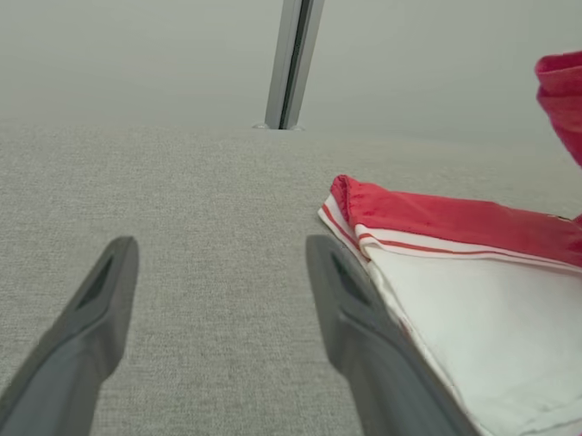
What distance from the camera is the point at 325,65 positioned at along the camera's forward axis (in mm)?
760

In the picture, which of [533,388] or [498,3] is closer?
[533,388]

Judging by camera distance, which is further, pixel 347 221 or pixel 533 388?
pixel 347 221

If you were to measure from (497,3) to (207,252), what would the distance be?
763 millimetres

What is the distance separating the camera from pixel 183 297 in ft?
0.722

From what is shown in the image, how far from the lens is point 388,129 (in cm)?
85.7

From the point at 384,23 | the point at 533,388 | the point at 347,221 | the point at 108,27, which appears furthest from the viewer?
the point at 384,23

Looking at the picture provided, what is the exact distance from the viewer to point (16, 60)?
2.045 ft

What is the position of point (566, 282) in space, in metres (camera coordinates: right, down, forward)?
(0.161, 0.038, 0.268)

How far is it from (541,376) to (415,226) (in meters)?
0.107

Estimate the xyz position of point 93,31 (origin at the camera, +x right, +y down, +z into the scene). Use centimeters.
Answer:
(-31.4, -30.0, 63.3)

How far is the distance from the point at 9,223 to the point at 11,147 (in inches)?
4.98

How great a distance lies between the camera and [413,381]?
69 millimetres

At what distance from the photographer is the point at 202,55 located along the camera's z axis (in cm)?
69.9

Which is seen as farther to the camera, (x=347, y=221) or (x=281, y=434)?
(x=347, y=221)

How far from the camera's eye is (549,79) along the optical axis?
228 millimetres

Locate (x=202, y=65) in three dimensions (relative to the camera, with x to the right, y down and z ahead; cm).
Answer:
(-15.2, -26.4, 70.7)

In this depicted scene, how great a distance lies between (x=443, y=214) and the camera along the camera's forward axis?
0.298m

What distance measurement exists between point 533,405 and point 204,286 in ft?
0.537

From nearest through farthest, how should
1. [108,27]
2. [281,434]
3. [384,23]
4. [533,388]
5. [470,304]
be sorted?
[281,434]
[533,388]
[470,304]
[108,27]
[384,23]

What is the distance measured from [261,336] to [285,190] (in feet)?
0.471

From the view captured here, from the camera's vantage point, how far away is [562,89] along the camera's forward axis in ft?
0.739

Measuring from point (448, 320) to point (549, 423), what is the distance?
0.060 meters
